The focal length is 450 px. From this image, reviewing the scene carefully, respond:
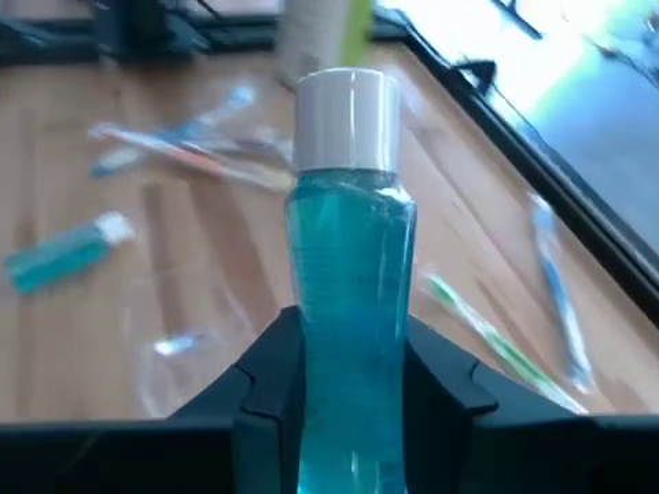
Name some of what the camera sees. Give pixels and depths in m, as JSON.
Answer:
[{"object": "teal bottle", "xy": [349, 275], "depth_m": 0.086}]

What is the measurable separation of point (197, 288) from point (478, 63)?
1.577 feet

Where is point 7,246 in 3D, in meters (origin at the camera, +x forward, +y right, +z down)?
(0.344, -0.261, 0.000)

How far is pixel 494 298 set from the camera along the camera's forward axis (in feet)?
1.298

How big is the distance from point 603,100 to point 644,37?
1.051m

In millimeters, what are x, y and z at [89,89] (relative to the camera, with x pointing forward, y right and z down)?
(481, -269, -176)

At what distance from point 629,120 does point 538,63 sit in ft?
1.947

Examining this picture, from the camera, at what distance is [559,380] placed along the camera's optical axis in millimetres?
353

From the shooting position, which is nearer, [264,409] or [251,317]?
[264,409]

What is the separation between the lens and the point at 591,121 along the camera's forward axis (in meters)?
2.383

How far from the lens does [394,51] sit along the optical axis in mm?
650

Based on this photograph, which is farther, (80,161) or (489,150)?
(489,150)

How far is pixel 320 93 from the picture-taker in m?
0.089

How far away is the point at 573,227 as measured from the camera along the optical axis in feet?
1.506

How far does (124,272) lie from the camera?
0.349 meters

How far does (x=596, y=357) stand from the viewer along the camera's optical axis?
0.373 m

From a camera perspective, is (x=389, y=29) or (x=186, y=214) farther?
(x=389, y=29)

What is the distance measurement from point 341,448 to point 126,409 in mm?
251
